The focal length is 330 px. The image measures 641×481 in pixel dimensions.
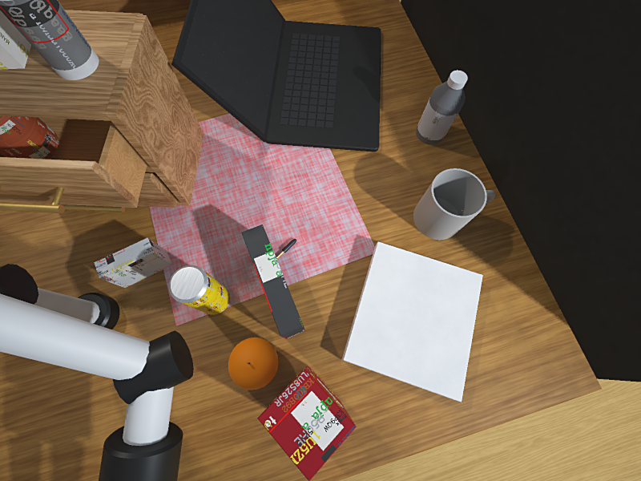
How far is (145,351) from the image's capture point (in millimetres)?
328

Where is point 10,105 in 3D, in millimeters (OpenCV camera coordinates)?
(-375, -163, 394)

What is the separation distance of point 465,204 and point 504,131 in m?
0.234

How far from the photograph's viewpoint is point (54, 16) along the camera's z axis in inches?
13.77

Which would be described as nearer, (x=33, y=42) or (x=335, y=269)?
(x=33, y=42)

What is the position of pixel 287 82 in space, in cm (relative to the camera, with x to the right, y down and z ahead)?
(-7.4, -34.9, 72.3)

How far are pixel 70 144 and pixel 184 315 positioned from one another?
32.6cm

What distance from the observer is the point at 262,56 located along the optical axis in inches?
27.26

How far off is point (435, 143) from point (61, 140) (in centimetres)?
67.5

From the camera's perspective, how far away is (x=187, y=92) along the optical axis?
725 millimetres

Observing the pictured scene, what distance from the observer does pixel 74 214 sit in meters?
0.621

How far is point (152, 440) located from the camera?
1.074 ft

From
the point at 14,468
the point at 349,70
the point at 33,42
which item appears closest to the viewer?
the point at 33,42

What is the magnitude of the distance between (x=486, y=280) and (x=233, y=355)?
1.495 ft

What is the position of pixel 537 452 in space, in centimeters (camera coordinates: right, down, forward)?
(85.4, 83.5, 128.6)

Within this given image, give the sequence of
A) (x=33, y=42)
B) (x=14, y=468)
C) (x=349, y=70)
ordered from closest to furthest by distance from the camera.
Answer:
(x=33, y=42)
(x=14, y=468)
(x=349, y=70)

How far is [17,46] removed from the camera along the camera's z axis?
0.404 m

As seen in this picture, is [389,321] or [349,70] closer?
[389,321]

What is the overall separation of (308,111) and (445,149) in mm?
300

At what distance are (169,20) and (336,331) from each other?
83.4 centimetres

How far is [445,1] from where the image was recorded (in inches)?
30.73

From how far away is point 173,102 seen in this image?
1.778 feet
